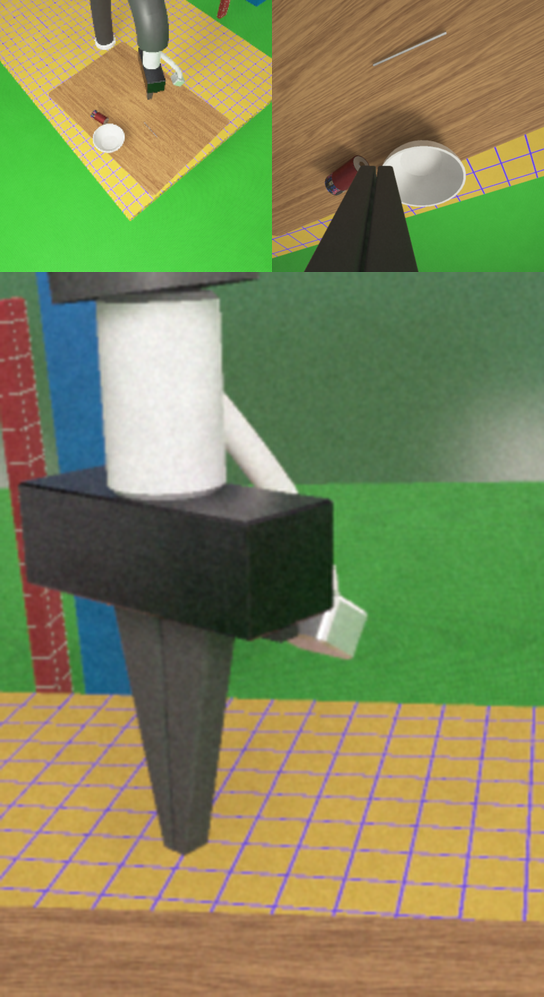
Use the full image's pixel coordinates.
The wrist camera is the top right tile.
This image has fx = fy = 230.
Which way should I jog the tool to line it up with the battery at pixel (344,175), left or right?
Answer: left
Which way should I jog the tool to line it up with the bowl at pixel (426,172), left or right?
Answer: right
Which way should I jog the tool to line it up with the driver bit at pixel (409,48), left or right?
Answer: right
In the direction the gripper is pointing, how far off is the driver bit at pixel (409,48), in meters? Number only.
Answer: 0.178
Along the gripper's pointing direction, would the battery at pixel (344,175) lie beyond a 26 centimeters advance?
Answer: no
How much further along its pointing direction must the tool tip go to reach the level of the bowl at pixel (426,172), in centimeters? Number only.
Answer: 18.2
